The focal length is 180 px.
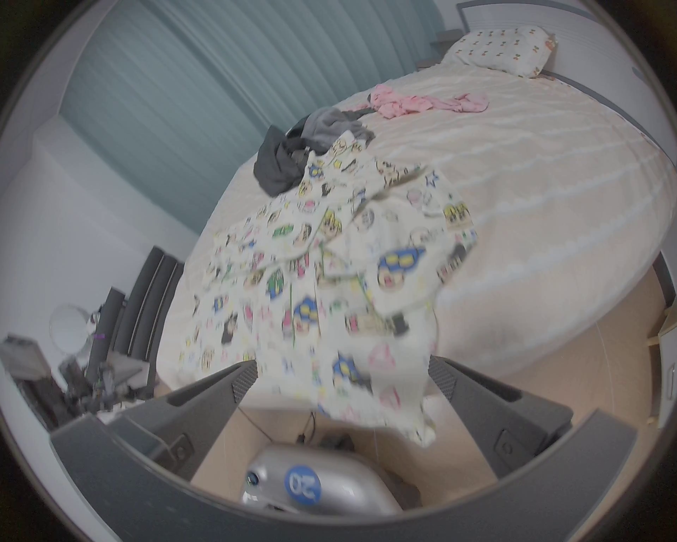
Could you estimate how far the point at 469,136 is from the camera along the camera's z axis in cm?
25.3

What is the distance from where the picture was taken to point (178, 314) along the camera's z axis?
1.570 feet

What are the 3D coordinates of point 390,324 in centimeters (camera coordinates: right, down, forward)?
(5.1, 5.1, 17.1)

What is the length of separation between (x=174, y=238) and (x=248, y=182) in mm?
1884

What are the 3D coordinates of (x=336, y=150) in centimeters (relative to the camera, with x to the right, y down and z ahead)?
(-0.3, -29.5, 39.4)

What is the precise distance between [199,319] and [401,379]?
0.435m

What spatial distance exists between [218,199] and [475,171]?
90.46 inches

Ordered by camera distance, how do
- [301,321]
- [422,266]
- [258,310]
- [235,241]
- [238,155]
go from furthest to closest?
[238,155]
[235,241]
[258,310]
[301,321]
[422,266]

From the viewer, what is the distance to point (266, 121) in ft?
3.920

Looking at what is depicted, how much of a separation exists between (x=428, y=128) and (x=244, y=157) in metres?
1.722

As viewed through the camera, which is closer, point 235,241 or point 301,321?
point 301,321

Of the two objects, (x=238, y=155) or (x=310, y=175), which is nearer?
(x=310, y=175)

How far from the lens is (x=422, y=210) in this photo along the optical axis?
0.226 meters

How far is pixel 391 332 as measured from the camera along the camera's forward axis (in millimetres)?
166

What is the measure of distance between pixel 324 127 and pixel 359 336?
1.655ft

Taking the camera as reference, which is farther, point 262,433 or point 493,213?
point 262,433

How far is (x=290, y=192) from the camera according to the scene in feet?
1.454

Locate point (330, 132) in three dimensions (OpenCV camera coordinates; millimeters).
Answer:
(-18, -362, 404)

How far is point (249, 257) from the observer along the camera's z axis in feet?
1.230

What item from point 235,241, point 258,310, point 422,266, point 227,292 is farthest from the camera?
point 235,241

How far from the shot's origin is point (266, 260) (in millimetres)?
333

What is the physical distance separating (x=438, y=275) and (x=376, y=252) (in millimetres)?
77

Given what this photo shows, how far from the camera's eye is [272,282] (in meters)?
0.290
